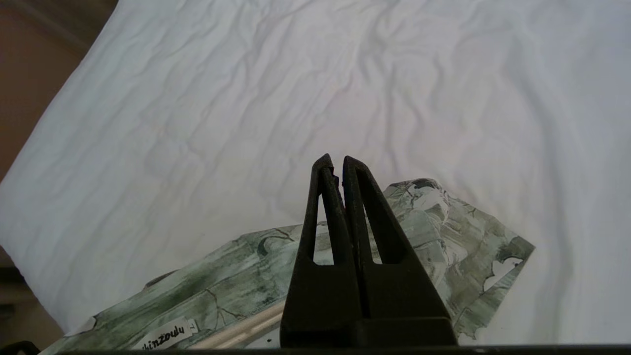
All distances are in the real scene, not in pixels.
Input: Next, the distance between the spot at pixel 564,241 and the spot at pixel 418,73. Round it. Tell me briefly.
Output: Just about 24 cm.
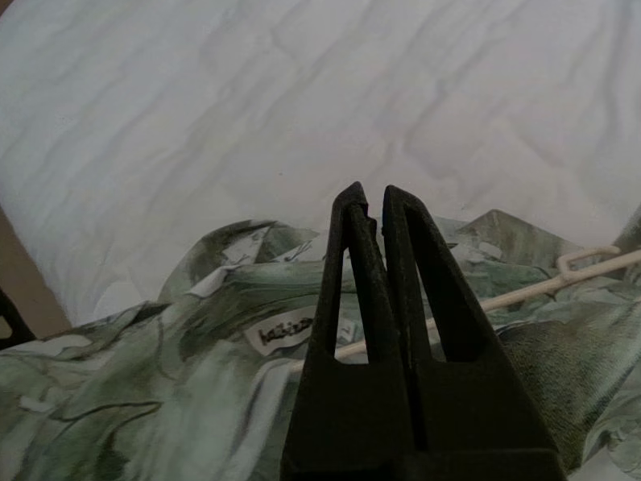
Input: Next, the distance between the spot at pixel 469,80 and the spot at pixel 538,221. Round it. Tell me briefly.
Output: Just about 14 cm.
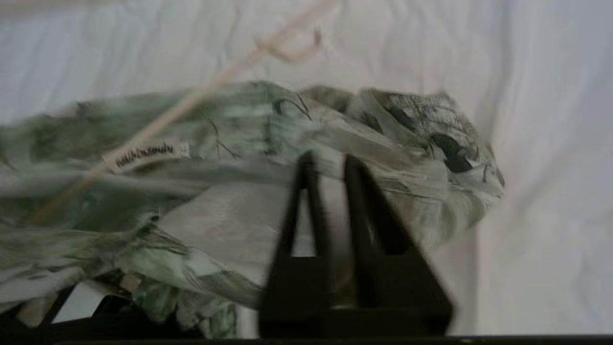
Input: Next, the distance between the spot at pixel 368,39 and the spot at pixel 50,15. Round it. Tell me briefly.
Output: Just about 54 cm.
